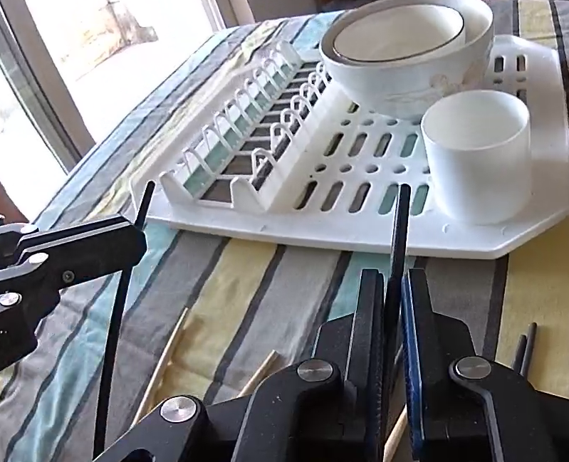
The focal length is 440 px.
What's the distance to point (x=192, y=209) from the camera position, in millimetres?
Maybe 374 millimetres.
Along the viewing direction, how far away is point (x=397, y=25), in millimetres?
371 millimetres.
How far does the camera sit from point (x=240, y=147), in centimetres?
I'd estimate 42.4 centimetres.
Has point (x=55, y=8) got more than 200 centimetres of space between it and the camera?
Yes
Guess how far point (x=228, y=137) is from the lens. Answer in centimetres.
43.5 centimetres or so.
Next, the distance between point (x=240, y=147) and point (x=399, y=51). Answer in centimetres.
I'd say 17.7 centimetres.
